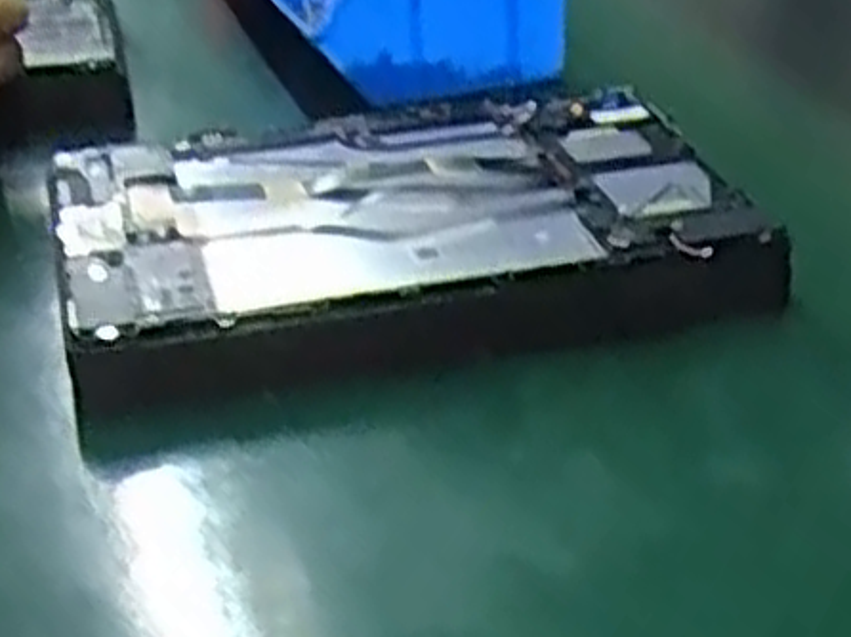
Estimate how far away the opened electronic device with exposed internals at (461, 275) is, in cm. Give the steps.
Edge pixels: (59, 320), (786, 230)
True span: about 26.3 cm
Span in pixels = sqrt((786 - 59)^2 + (320 - 230)^2) = 733 px
Focal length: about 1350 px
Depth = focal length * true span / span in pixels = 1350 * 26.3 / 733 = 48.4 cm
